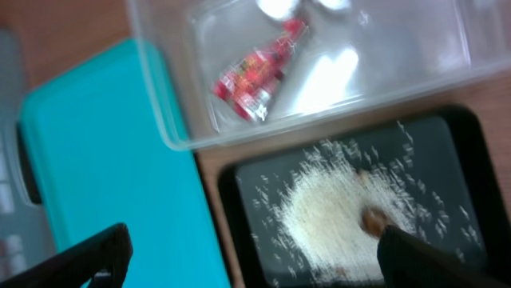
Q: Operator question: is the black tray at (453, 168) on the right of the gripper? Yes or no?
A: yes
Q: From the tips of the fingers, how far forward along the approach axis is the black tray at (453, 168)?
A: 164 mm
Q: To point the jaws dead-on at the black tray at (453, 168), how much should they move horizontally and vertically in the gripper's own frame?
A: right 209 mm, then down 65 mm
